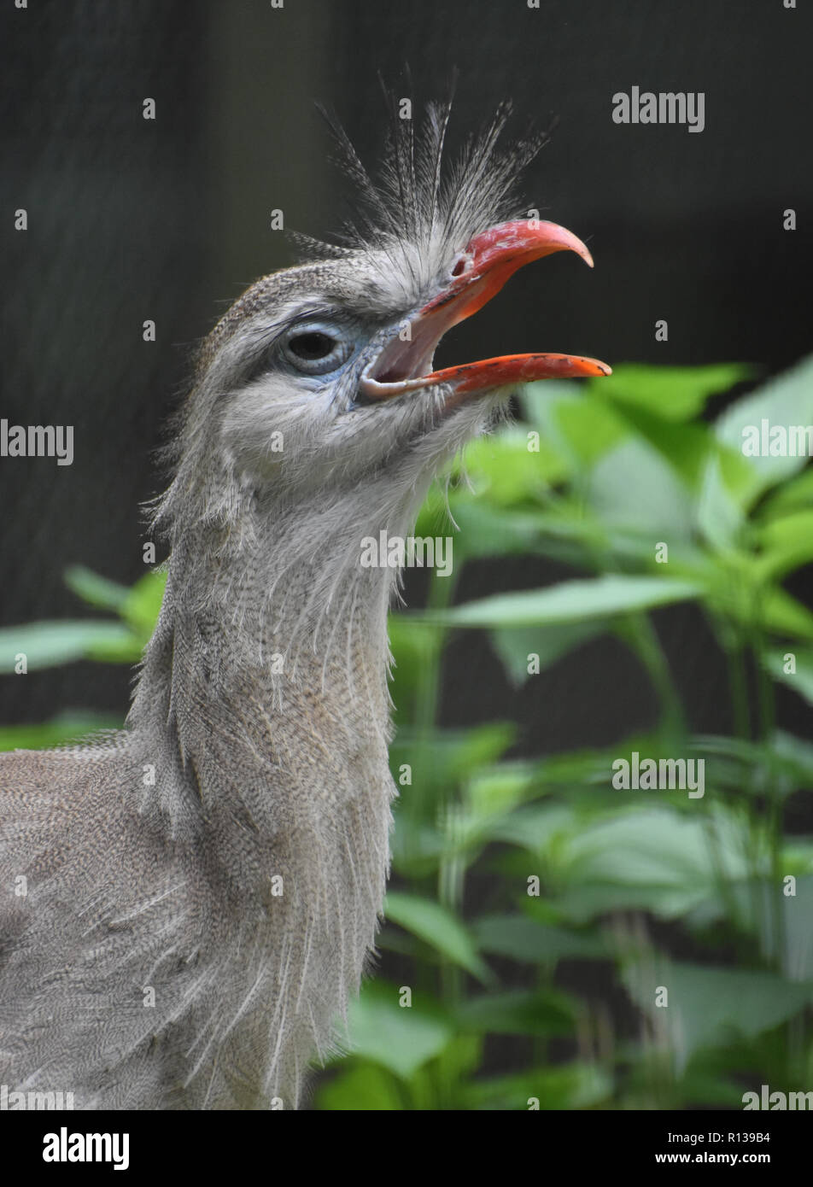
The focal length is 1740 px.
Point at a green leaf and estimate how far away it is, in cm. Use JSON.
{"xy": [570, 602], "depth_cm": 56.5}
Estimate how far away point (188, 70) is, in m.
0.63
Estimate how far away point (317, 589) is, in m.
0.47
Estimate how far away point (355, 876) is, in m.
0.48
